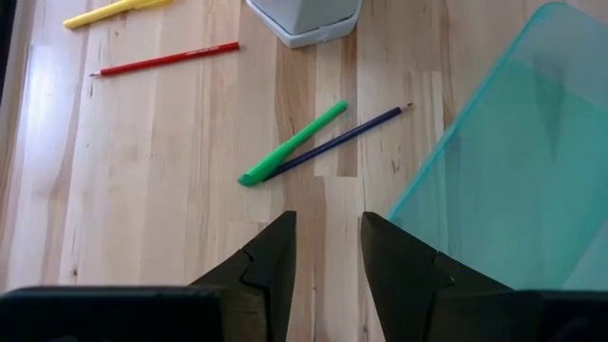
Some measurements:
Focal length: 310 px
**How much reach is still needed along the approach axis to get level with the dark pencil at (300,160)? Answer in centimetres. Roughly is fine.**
21

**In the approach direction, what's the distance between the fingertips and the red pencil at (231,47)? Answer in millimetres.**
268

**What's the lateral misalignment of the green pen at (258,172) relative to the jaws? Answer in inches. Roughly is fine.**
left by 2

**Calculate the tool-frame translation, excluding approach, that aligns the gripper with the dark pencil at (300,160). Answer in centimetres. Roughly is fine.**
left by 2, down by 4

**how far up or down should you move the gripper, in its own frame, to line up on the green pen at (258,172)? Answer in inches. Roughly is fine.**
down by 2

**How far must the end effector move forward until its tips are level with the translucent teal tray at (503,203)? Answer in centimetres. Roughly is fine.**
18

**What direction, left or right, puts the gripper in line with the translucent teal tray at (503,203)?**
right

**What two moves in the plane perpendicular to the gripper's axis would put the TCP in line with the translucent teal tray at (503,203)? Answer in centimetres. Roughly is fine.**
right by 18, down by 7

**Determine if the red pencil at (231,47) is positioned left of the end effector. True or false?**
true

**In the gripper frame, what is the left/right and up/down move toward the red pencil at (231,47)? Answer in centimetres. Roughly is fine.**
left by 9, up by 7

